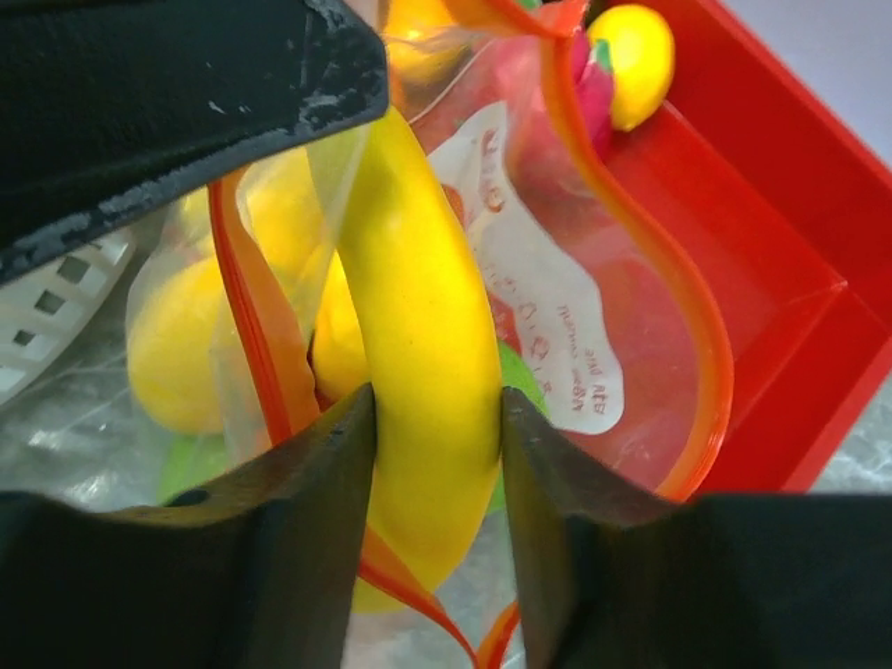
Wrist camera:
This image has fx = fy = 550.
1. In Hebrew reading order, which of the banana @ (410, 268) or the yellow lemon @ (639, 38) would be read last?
the banana
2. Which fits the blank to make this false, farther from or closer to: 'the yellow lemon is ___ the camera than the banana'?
closer to
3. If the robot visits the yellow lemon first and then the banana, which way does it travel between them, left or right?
left
